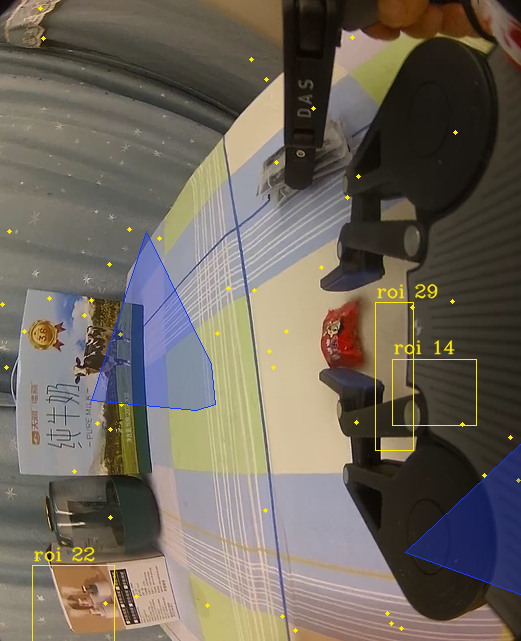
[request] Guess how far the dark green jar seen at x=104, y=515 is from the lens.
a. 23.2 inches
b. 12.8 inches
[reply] b.
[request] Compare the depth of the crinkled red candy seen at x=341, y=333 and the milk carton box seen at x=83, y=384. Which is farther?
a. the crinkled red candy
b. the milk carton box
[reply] b.
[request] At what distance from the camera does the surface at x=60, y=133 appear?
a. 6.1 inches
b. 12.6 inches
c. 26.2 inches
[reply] c.
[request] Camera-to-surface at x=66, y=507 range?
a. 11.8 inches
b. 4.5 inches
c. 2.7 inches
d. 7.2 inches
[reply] a.
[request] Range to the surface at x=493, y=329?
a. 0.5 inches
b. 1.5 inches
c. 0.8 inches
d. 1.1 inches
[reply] b.
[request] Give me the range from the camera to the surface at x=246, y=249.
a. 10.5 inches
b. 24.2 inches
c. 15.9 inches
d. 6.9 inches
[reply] a.
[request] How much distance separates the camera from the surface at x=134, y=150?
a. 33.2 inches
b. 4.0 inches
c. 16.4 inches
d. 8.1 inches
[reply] a.
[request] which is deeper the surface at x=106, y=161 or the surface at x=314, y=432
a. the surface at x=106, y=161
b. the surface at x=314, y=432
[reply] a.
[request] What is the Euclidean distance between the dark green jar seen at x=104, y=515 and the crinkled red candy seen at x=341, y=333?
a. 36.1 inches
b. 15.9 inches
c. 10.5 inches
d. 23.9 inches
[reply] b.
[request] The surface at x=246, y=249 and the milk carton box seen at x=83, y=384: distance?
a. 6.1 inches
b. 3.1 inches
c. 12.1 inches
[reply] c.
